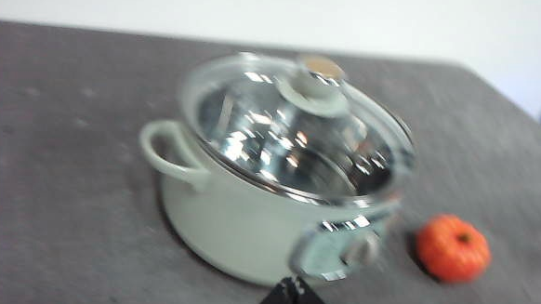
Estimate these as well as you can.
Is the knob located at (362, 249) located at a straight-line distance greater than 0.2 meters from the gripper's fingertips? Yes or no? Yes.
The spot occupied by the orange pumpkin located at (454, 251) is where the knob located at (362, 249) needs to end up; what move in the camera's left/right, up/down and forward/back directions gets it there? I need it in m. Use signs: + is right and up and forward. +0.120, -0.013, +0.103
